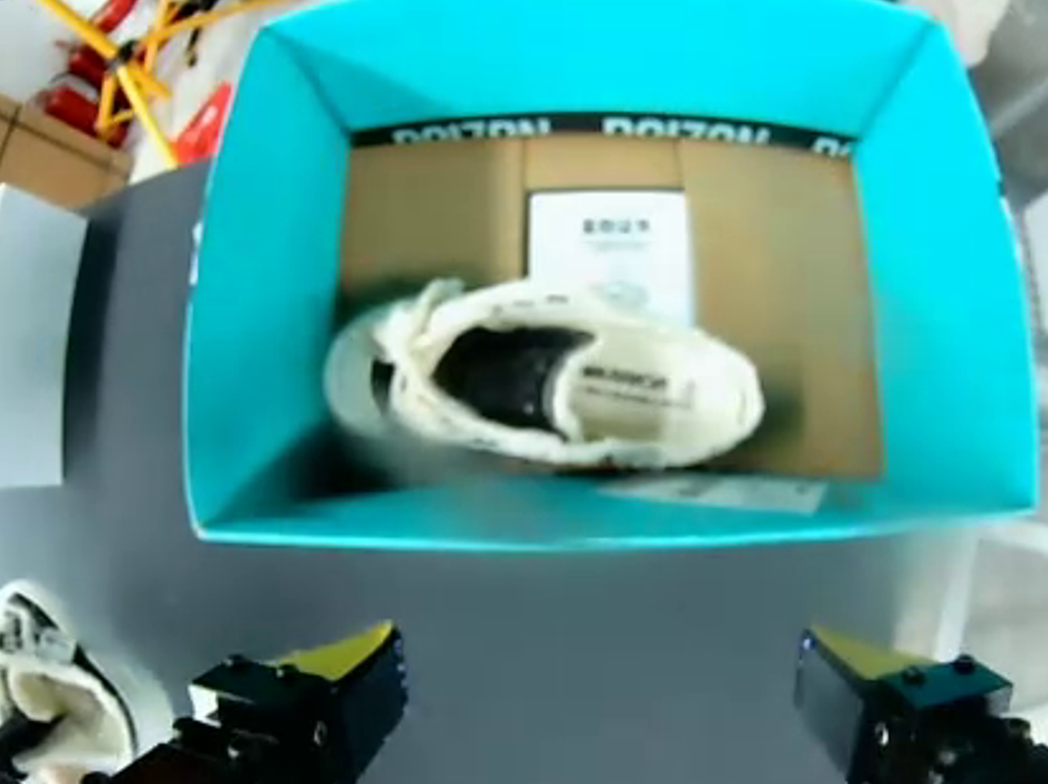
<question>i wonder if the sneaker located at <516, 369> is wider than 10 cm
Write 1 for yes and 0 for no.</question>
<answer>0</answer>
<question>Which sits closer to the camera, the shoebox located at <386, 158> or the teal box located at <341, 69>, in this frame? Tell me briefly.</question>
<answer>The teal box is the nearer one.</answer>
